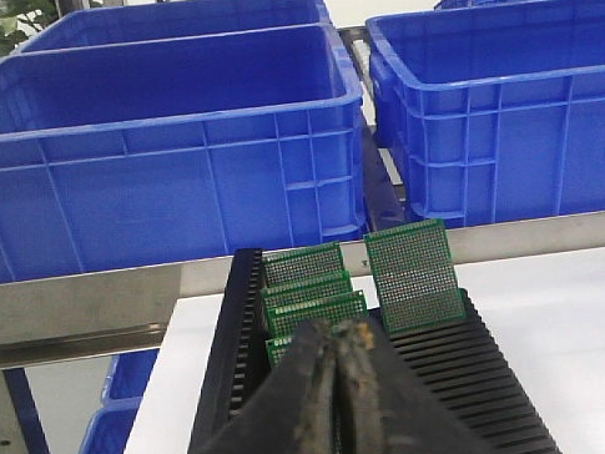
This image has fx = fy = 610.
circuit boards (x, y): [414, 276]
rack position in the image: [483, 386]
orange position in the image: not in frame
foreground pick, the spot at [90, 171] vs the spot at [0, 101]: the spot at [90, 171]
